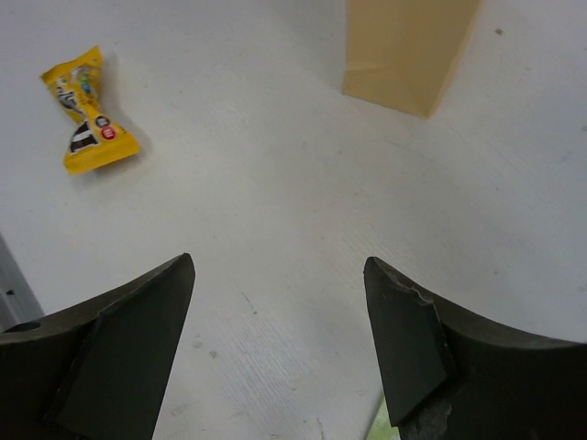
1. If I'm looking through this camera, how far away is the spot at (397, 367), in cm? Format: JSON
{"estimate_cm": 10.5}
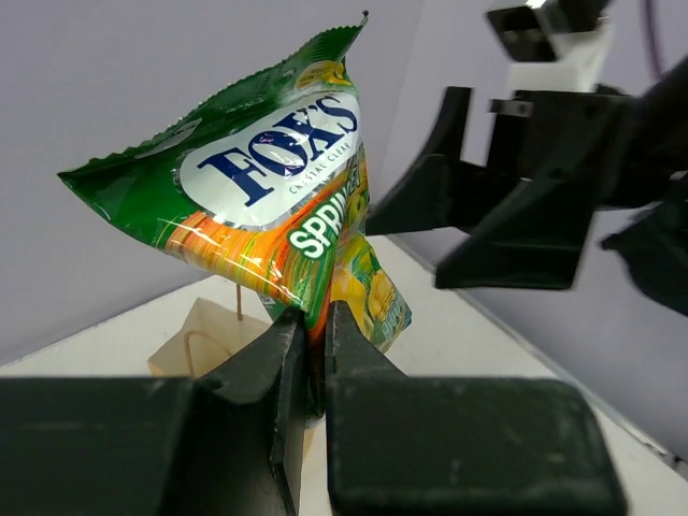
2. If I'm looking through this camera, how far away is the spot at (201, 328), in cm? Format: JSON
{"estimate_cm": 40.4}
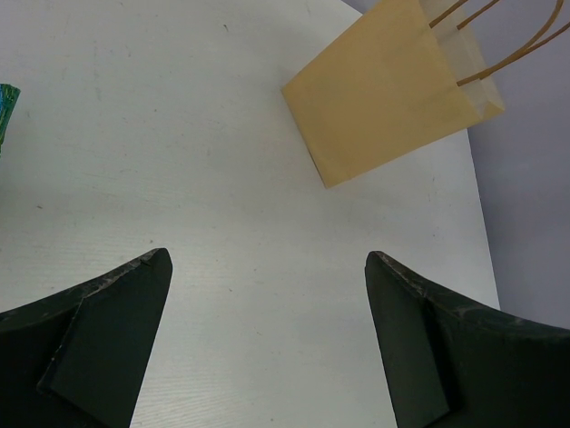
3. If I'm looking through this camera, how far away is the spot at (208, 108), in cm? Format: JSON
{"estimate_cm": 40.8}
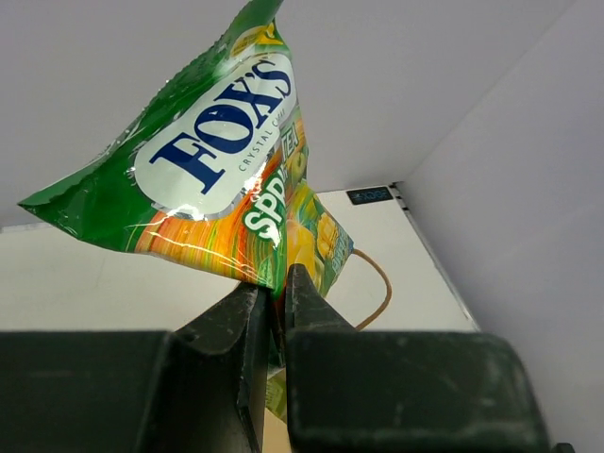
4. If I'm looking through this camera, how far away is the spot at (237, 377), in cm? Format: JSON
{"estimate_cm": 6.3}
